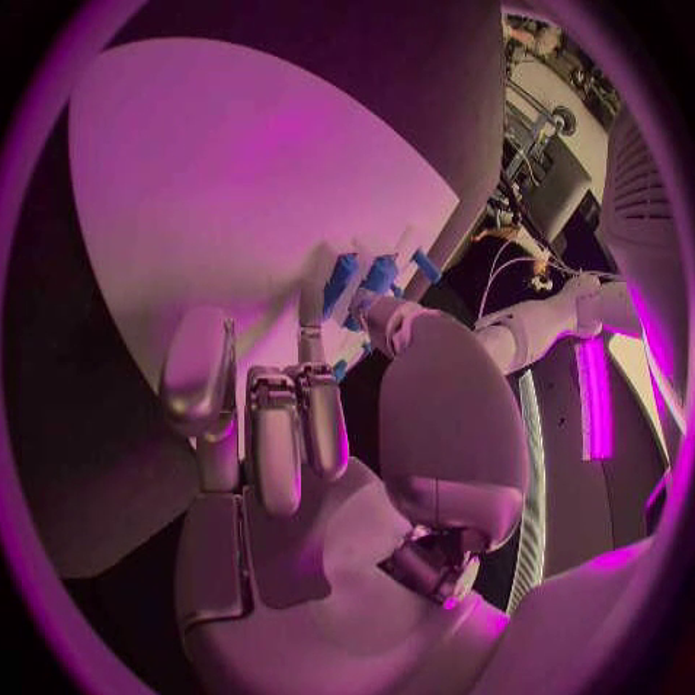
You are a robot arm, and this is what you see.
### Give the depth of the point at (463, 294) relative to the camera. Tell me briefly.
It's about 243.4 cm away.

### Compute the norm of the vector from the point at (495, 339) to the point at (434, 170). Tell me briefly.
Estimated: 31.2 cm.

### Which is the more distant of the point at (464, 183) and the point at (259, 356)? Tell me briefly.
My answer is the point at (464, 183).

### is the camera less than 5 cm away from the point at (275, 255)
No.

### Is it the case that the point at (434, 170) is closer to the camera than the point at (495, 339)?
Yes.

